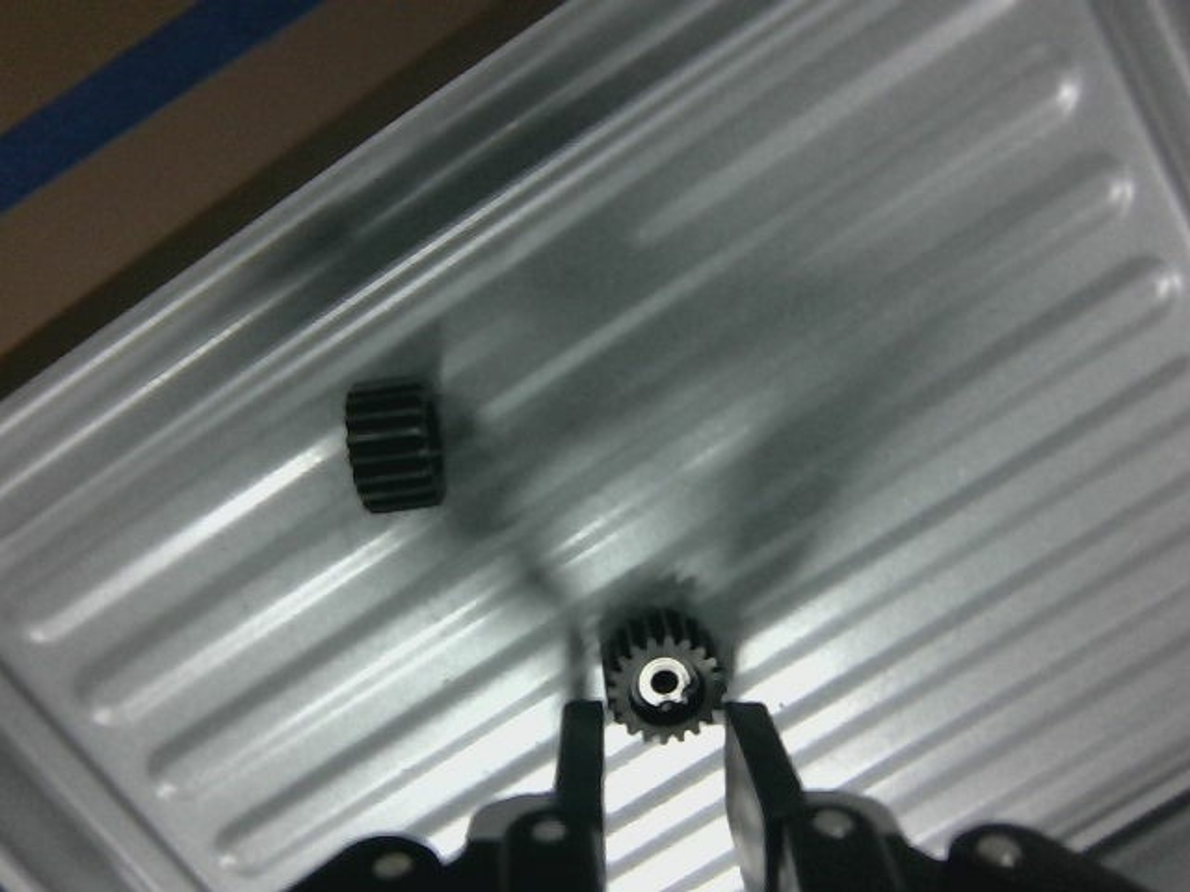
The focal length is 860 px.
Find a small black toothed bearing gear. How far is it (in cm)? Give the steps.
Location: (395, 437)
Edges: (386, 379), (402, 510)
Apparent span = sqrt((402 - 386)^2 + (510 - 379)^2) = 132 px
Real span ≈ 2.1 cm
Distance from the camera = focal length * real span / apparent span = 860 * 2.1 / 132 = 13.7 cm
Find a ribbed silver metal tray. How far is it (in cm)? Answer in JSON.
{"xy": [787, 301], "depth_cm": 15.0}
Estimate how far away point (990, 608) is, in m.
0.16
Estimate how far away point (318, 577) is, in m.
0.16
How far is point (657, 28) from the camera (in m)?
0.14
